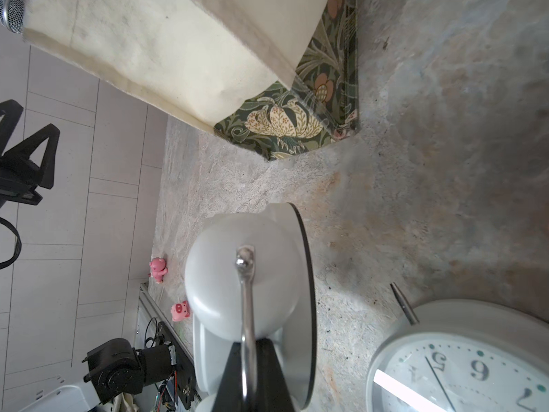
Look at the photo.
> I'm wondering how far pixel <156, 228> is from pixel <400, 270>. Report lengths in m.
My estimate is 0.638 meters.
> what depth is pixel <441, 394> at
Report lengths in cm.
Maybe 13.8 centimeters.
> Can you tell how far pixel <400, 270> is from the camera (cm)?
Roughly 19.5 centimeters.
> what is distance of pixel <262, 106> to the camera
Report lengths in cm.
The camera is 23.1 centimeters from pixel <262, 106>.
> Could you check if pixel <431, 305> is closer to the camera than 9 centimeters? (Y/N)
N.
